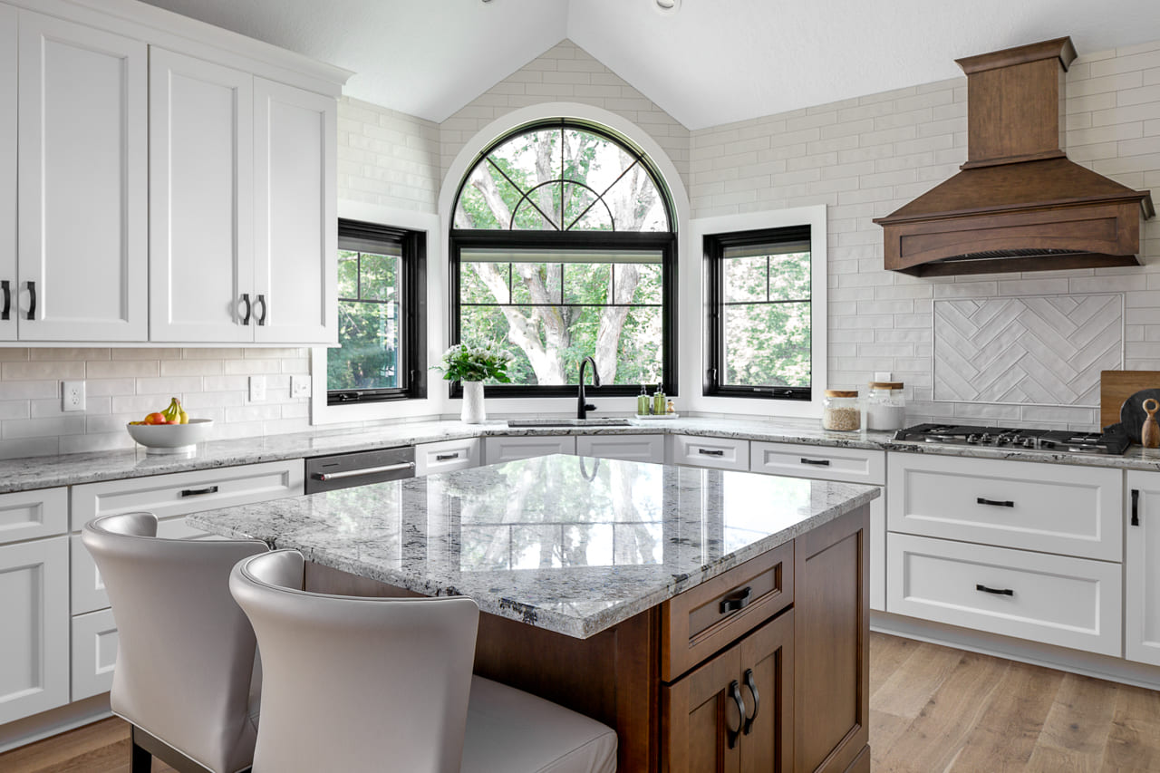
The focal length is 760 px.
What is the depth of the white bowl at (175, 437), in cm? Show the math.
Edge pixels: (127, 429), (212, 425)
True span ~ 33.9 cm
Span in the image = sqrt((212 - 127)**2 + (429 - 425)**2) = 85 px
Distance from the camera = focal length * true span / span in the image = 760 * 33.9 / 85 = 303.1 cm
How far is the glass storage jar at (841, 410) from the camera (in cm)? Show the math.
Edge pixels: (841, 389), (841, 431)
True span ~ 21.6 cm
Span in the image = 431 - 389 = 42 px
Distance from the camera = focal length * true span / span in the image = 760 * 21.6 / 42 = 390.9 cm
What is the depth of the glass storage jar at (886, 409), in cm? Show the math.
Edge pixels: (886, 381), (886, 431)
True span ~ 25.9 cm
Span in the image = 431 - 381 = 50 px
Distance from the camera = focal length * true span / span in the image = 760 * 25.9 / 50 = 393.7 cm
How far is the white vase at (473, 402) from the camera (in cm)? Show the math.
Edge pixels: (473, 381), (473, 424)
True span ~ 24.7 cm
Span in the image = 424 - 381 = 43 px
Distance from the camera = focal length * true span / span in the image = 760 * 24.7 / 43 = 436.6 cm
